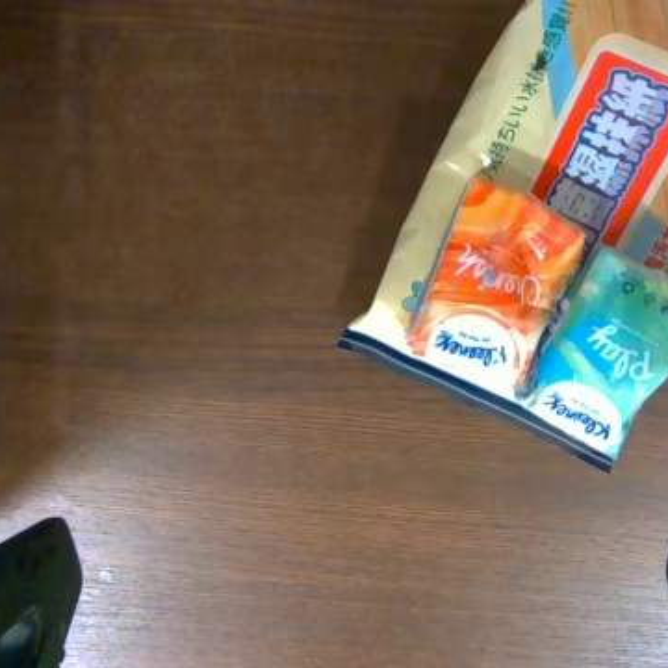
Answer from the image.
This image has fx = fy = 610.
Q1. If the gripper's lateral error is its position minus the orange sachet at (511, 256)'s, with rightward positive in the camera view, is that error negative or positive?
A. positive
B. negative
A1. B

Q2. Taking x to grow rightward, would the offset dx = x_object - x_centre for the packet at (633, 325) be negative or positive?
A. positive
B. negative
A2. A

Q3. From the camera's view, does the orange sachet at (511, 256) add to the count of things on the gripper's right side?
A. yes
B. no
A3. A

